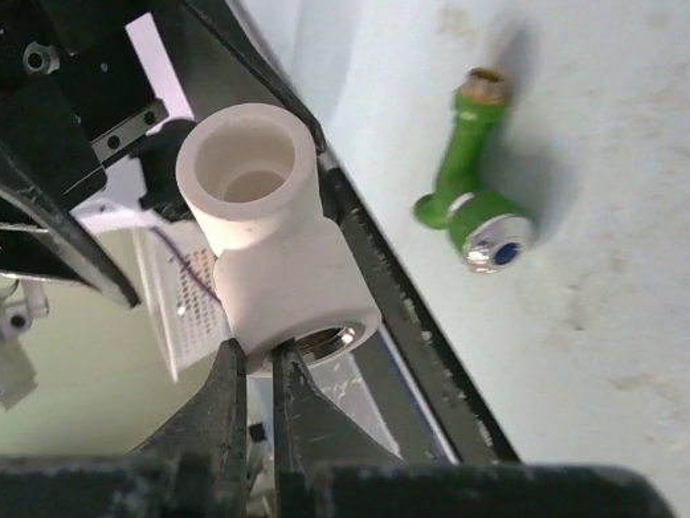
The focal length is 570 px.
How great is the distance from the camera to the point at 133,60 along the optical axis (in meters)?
0.236

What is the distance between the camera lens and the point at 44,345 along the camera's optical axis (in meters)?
1.451

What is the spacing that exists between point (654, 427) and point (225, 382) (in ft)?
0.791

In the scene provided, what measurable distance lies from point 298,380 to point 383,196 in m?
0.347

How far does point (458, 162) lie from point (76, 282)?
218 mm

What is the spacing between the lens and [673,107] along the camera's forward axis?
0.793ft

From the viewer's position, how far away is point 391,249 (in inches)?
17.75

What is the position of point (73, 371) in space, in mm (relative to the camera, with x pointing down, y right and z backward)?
(337, -813, -1604)

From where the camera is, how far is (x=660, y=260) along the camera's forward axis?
0.258 meters

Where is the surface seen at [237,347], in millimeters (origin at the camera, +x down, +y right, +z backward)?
(20, -25, -127)

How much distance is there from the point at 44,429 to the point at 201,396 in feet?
6.602

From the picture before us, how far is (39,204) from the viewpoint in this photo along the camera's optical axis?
15.8cm

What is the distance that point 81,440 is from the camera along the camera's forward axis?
1.931m

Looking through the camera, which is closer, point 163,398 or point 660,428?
point 660,428

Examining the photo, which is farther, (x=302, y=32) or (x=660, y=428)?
(x=302, y=32)

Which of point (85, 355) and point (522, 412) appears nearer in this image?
point (522, 412)

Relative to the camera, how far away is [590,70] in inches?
10.62
